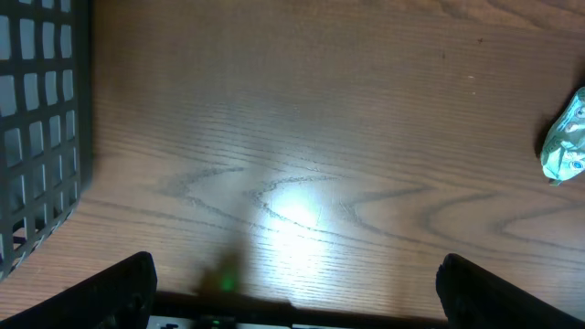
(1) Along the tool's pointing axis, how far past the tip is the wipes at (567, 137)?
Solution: ~21.9 centimeters
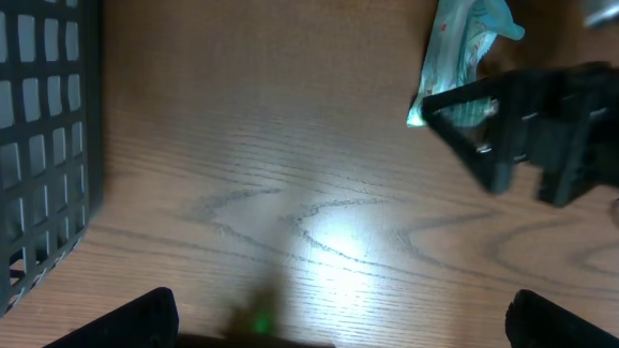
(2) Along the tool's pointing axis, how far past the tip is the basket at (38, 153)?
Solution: ~14.3 centimeters
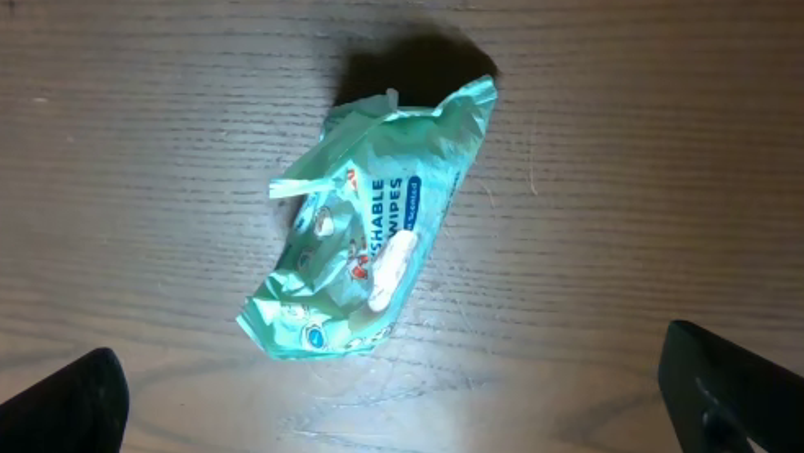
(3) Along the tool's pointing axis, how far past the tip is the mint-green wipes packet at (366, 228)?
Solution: ~6.9 centimeters
